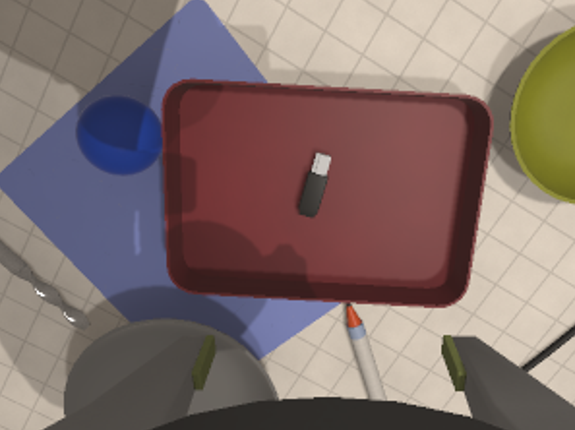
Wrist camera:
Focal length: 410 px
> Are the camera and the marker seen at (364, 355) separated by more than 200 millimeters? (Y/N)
Y
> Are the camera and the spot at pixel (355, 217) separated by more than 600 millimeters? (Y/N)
N
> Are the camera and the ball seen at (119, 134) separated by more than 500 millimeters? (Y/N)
N
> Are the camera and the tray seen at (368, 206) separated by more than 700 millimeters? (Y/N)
N
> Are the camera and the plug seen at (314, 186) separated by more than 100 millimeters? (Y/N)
Y
